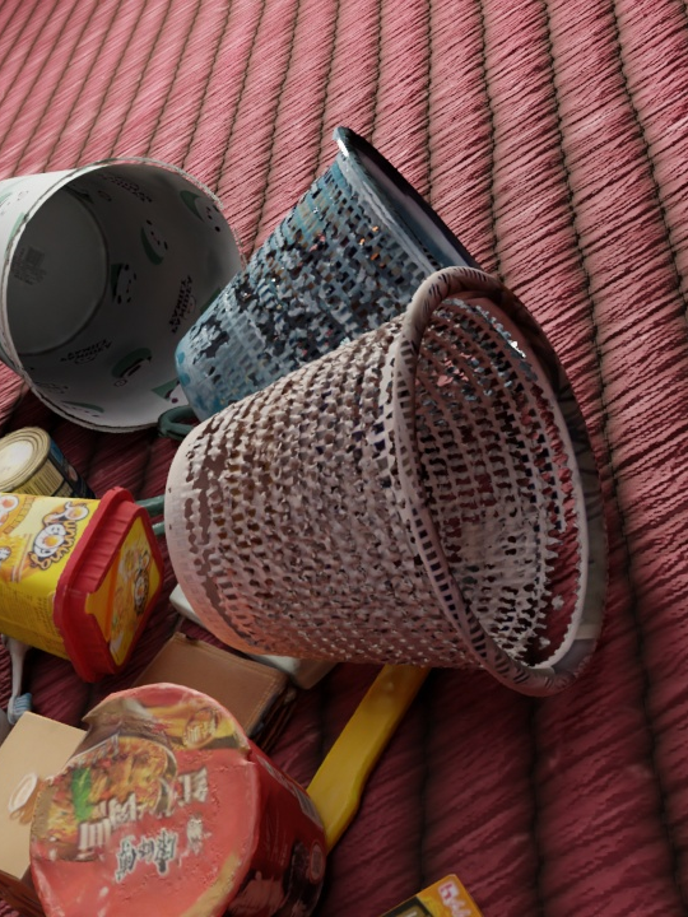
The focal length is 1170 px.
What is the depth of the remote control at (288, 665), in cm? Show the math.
Opposite edges: (169, 601), (322, 678)
Real size across the view ≈ 11.6 cm
Size in the image = √((322 − 169)² + (678 − 601)²) = 171 px
Distance from the camera = focal length × real size / size in the image = 1170 × 11.6 / 171 = 79.4 cm
